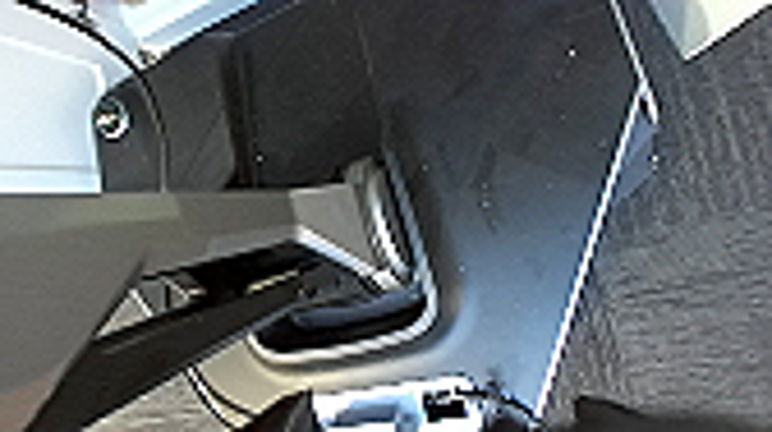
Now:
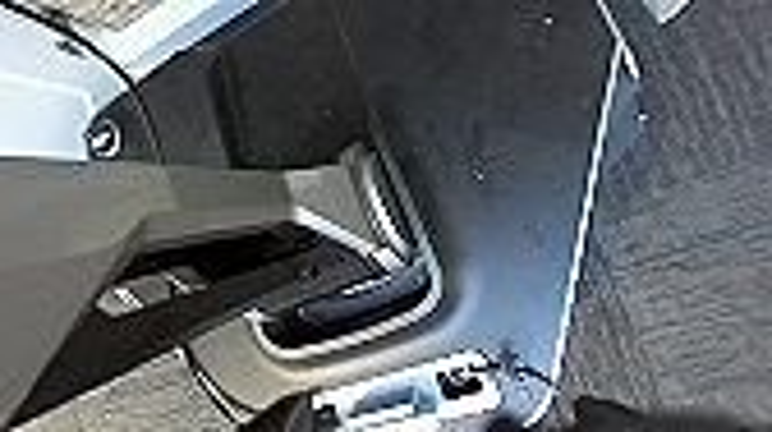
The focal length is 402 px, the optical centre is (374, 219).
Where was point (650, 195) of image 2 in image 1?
[653, 229]
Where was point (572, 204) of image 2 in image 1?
[576, 242]
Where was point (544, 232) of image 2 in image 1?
[545, 267]
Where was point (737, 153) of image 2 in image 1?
[746, 197]
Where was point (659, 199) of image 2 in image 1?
[662, 235]
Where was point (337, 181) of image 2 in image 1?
[342, 199]
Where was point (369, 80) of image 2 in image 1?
[385, 91]
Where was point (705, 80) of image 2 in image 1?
[722, 120]
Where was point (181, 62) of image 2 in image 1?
[196, 45]
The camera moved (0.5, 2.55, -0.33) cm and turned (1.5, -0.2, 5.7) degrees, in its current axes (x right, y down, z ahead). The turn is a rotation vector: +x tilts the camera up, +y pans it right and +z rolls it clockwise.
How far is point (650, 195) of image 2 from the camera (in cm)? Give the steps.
In image 1: (653, 229)
Lens distortion: small
With the camera's turn undone = (653, 229) rotated by (-1.5, 0.2, -5.7) degrees = (655, 212)
Parallax in y = 212 - 195 = 17 px
Pixels from centre = 212 - 219 = -7 px
Depth = (focal length · move down - pixels from centre · move ahead) / parallax = (402 · 2.55 - (-7) · (-0.33)) / 17 = (1025.1 - 2.31) / 17 = 1022.79 / 17 = 60.2 cm
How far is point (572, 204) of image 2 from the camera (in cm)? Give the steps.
In image 1: (576, 242)
Lens distortion: small
With the camera's turn undone = (576, 242) rotated by (-1.5, 0.2, -5.7) degrees = (580, 232)
Parallax in y = 232 - 204 = 28 px
Pixels from centre = 232 - 219 = 13 px
Depth = (focal length · move down - pixels from centre · move ahead) / parallax = (402 · 2.55 - 13 · (-0.33)) / 28 = (1025.1 - (-4.29)) / 28 = 1029.39 / 28 = 36.8 cm
